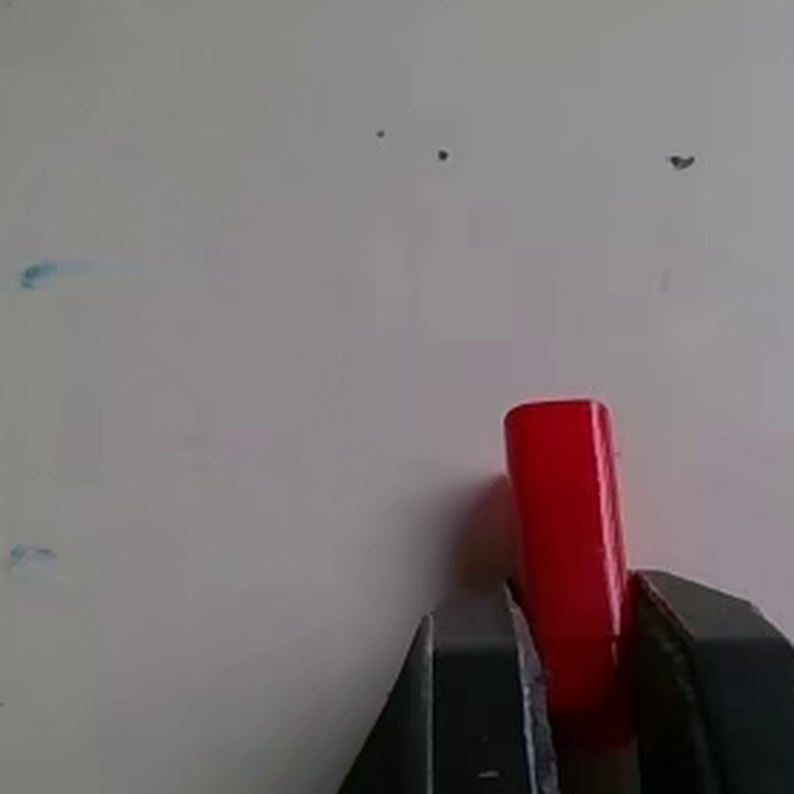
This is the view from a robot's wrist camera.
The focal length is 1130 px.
How far does the cap extend at its longest?
A: 0.031 m B: 0.066 m C: 0.015 m
Answer:
A
Give me the depth of the cap.
A: 0.097 m B: 0.179 m
Answer:
A
